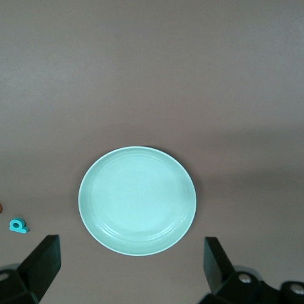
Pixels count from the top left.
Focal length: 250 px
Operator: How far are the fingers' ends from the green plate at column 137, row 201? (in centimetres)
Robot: Roughly 27.2 centimetres
